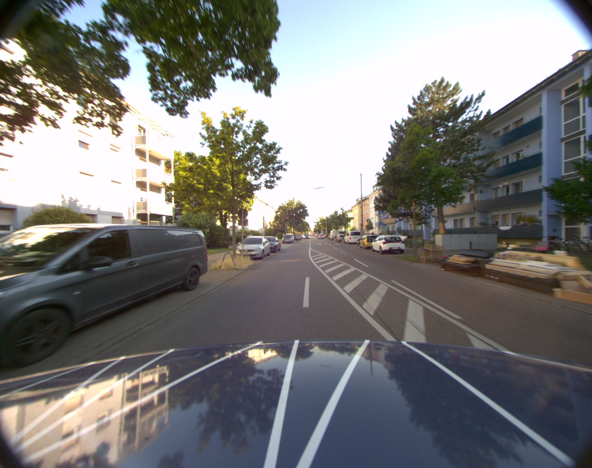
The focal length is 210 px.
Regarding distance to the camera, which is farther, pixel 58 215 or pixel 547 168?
pixel 547 168

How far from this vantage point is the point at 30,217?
11446 mm

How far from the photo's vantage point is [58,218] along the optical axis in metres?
10.6

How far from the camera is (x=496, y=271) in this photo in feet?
21.7

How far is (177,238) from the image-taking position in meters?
5.62

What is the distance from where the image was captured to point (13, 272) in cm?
296

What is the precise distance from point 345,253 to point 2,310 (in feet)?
56.6

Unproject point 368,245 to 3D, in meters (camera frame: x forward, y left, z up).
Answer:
(20.92, -7.13, -0.93)

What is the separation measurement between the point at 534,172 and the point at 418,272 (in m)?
17.5

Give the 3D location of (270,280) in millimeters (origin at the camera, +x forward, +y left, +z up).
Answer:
(7804, 998, -1636)

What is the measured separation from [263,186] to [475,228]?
23594 mm

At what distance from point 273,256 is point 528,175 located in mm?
22578

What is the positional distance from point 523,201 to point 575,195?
31.2ft

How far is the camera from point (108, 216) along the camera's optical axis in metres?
15.3

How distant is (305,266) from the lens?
35.0 feet

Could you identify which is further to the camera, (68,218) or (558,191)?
(68,218)

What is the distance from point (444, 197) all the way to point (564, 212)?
499 centimetres

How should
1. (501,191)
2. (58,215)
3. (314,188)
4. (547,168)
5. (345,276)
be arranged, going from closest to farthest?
(345,276) < (58,215) < (547,168) < (501,191) < (314,188)

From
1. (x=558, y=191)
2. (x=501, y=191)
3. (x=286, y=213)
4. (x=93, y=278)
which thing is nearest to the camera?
(x=93, y=278)

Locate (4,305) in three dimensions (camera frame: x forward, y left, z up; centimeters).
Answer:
(242, 341, -80)

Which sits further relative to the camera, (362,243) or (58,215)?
(362,243)

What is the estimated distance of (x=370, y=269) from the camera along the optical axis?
9672mm

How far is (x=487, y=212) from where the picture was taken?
2174 cm
